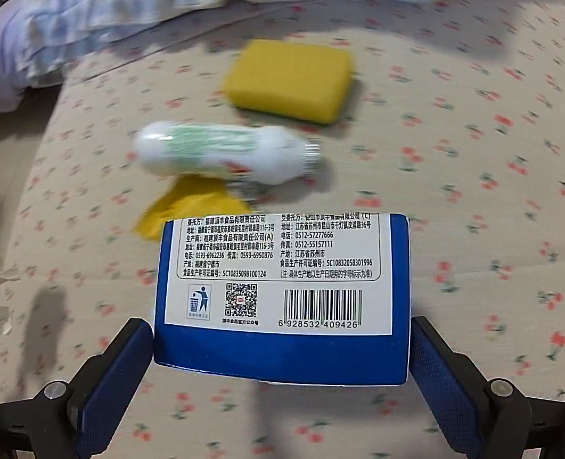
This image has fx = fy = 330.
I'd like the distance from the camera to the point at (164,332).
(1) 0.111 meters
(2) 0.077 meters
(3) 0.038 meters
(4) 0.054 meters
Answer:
(1) 0.111 meters
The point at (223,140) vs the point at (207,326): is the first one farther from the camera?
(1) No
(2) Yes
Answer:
(2) Yes
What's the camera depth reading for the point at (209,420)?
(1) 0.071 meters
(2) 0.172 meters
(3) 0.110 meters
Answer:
(2) 0.172 meters
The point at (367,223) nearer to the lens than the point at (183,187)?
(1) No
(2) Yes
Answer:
(2) Yes
